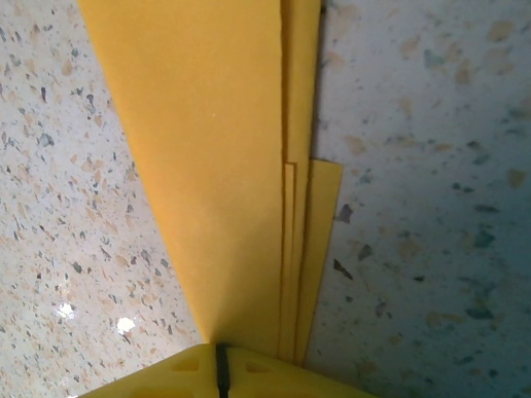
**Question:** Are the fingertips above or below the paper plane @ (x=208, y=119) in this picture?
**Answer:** below

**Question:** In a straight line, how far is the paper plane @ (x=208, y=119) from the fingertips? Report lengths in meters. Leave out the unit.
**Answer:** 0.056

